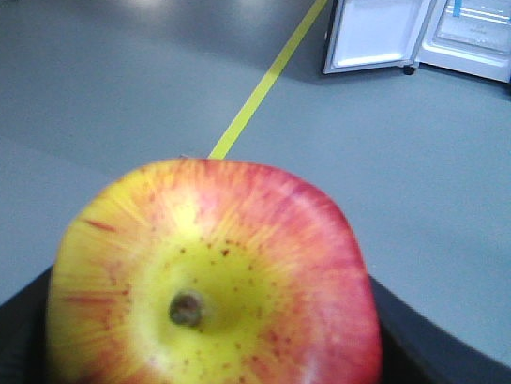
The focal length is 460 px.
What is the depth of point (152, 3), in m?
2.484
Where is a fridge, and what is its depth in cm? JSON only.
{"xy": [405, 15], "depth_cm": 176.8}
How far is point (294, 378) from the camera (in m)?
0.080
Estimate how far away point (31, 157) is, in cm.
172.8
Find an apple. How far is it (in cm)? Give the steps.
Position in the image: (212, 289)
Edges: (51, 286), (369, 286)
Size in pixels = 369 - 51 = 318 px
Physical size: about 6.3 cm
Depth = focal length * physical size / size in pixels = 460 * 6.3 / 318 = 9.1 cm
